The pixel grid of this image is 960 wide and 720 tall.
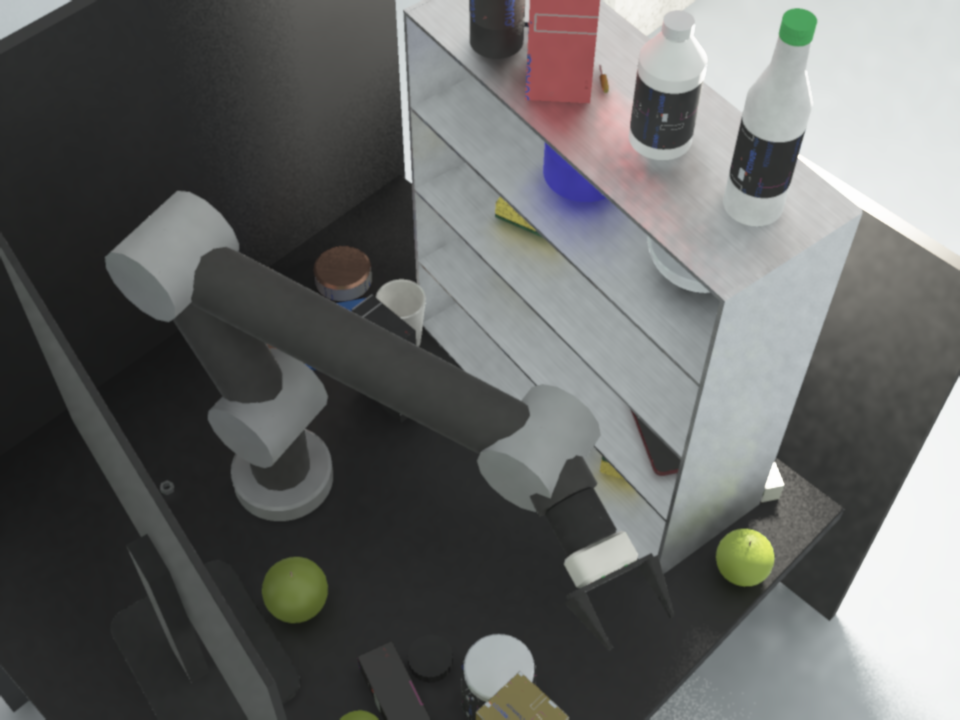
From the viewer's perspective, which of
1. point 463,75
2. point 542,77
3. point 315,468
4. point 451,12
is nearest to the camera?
point 542,77

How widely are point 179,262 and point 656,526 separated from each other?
71.7cm

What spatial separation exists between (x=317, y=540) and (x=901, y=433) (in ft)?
2.760

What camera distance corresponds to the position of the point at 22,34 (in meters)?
1.445

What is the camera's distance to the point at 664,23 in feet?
4.098

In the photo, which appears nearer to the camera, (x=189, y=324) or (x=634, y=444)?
(x=189, y=324)

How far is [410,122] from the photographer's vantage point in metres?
1.628

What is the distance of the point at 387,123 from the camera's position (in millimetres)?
2029

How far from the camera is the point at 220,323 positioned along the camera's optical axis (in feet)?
5.038

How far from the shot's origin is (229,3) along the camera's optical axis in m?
1.632

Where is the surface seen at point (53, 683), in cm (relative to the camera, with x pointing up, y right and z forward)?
(-39.8, -52.4, 163.0)

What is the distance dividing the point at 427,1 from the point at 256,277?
367 millimetres

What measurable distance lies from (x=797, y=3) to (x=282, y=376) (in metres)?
2.209

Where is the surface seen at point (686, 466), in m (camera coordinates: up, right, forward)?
(-0.120, 0.233, 1.495)

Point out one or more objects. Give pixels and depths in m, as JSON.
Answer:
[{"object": "bottle", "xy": [772, 127], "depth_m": 1.198}, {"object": "jar", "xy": [492, 669], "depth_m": 1.531}]

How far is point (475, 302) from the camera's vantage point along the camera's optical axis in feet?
5.887

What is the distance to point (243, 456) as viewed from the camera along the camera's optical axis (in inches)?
65.78

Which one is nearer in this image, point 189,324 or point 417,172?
point 189,324
